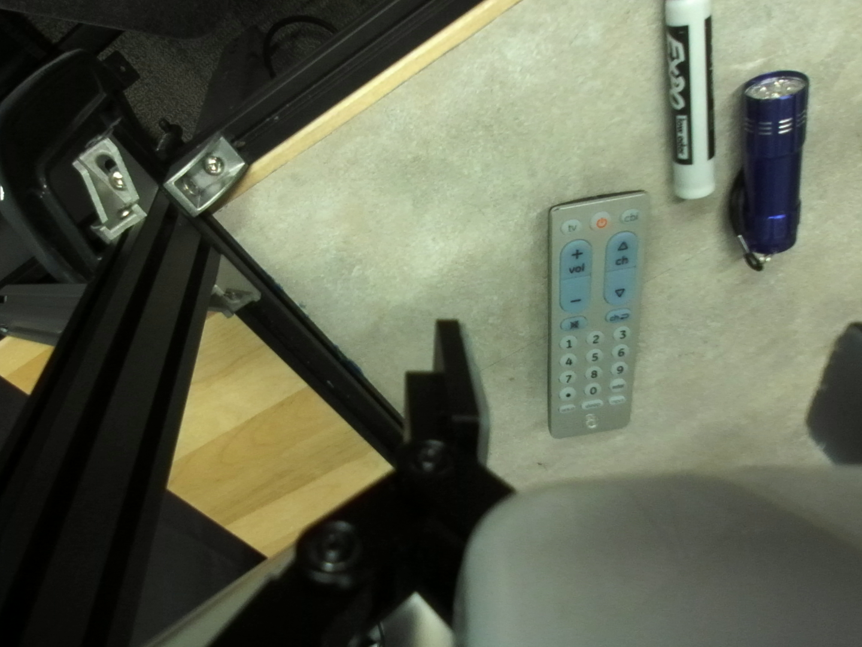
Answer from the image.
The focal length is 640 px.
the white marker depth value (mm): 265
object width the remote control (mm): 48
the blue flashlight size along longest axis (mm): 98
